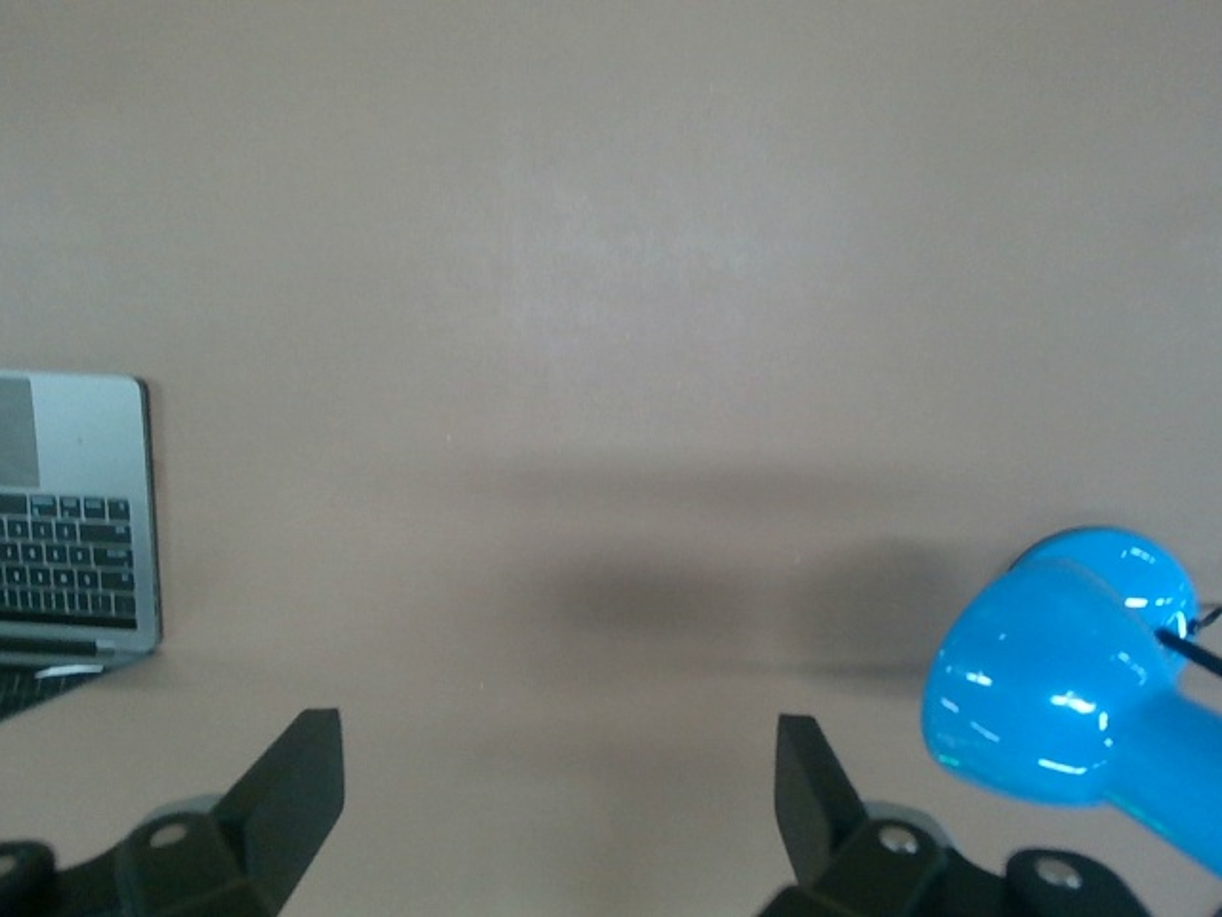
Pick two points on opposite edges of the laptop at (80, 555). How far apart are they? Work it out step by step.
Physical size ≈ 23.0 cm
Edges: (80, 375), (80, 684)
Size in the image = 684 - 375 = 309 px
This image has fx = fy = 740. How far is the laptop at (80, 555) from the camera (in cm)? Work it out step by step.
Depth = focal length · physical size / size in the image = 740 · 23.0 / 309 = 55.1 cm
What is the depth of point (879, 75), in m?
0.49
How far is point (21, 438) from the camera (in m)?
0.55
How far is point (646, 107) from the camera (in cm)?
49.9
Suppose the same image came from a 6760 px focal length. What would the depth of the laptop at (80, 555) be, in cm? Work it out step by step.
Depth = focal length · physical size / size in the image = 6760 · 23.0 / 309 = 503.2 cm
